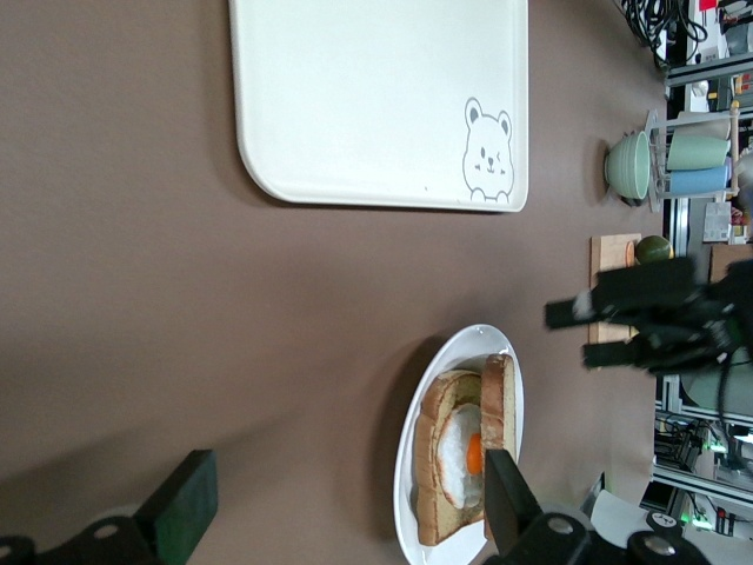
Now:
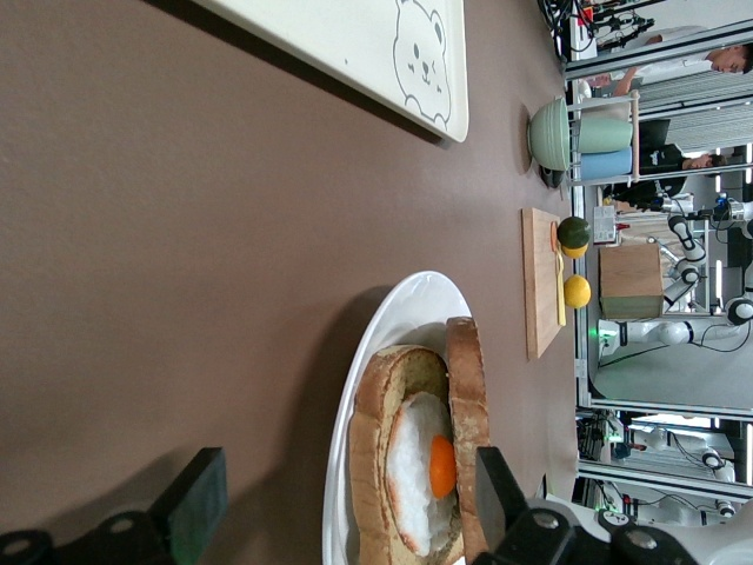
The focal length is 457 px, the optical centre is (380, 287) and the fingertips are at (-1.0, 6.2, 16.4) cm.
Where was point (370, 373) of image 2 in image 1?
[431, 390]
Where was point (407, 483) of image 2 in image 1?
[450, 461]
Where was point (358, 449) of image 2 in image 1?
[420, 437]
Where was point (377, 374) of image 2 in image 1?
[435, 392]
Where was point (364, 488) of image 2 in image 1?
[422, 461]
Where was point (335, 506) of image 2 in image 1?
[404, 471]
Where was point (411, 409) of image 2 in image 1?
[458, 414]
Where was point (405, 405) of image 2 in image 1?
[454, 412]
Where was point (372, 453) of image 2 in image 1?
[428, 441]
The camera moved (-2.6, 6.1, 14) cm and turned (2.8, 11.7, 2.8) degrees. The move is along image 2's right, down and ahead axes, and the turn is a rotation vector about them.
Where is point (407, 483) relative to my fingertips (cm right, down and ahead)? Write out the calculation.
Same point in image 1: (450, 461)
Lens distortion: small
Corrected for the turn = (450, 461) rotated by (-2.8, -11.7, -2.8) degrees = (366, 483)
Parallax in x = 366 − 407 = -41 px
Pixels from centre = 366 − 380 = -14 px
Depth = (focal length × move right − pixels from centre × move ahead) ÷ parallax = (457 × (-2.6) − (-14) × 14) ÷ (-41) = (-1188.2 − (-196)) ÷ (-41) = -992.2 ÷ (-41) = 24.2 cm
Right of the camera = (x − centre x) × depth ÷ focal length = (407 − 380) × 24.2 ÷ 457 = 1.4 cm
Down from the camera = (y − centre y) × depth ÷ focal length = (483 − 287) × 24.2 ÷ 457 = 10.4 cm
From the fingertips = (right, down, depth) − fingertips = (1.4, 10.4, 24.2) − (-1.0, 6.2, 16.4) = (2.4, 4.2, 7.8) cm
Between the fingers? no
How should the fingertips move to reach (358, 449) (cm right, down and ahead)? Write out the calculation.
Same point in image 1: (420, 437)
Lens distortion: small
Corrected for the turn = (420, 437) rotated by (-2.8, -11.7, -2.8) degrees = (334, 463)
Parallax in x = 334 − 358 = -24 px
Pixels from centre = 334 − 380 = -46 px
Depth = (focal length × move right − pixels from centre × move ahead) ÷ parallax = (457 × (-2.6) − (-46) × 14) ÷ (-24) = (-1188.2 − (-644)) ÷ (-24) = -544.2 ÷ (-24) = 22.7 cm
Right of the camera = (x − centre x) × depth ÷ focal length = (358 − 380) × 22.7 ÷ 457 = -1.1 cm
Down from the camera = (y − centre y) × depth ÷ focal length = (449 − 287) × 22.7 ÷ 457 = 8.0 cm
From the fingertips = (right, down, depth) − fingertips = (-1.1, 8.0, 22.7) − (-1.0, 6.2, 16.4) = (-0.1, 1.8, 6.3) cm
Between the fingers? no
